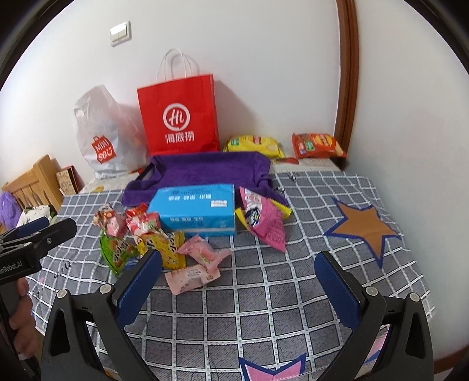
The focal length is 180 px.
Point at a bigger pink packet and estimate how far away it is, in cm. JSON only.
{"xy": [189, 278], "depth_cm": 21.7}
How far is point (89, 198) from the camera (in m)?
0.404
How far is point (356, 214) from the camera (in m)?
0.332
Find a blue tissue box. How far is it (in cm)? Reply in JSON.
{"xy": [202, 210], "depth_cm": 28.5}
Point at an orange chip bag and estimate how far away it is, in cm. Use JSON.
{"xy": [323, 146], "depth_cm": 56.0}
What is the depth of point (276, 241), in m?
0.280
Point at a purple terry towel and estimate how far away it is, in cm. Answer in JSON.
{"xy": [246, 170], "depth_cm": 49.4}
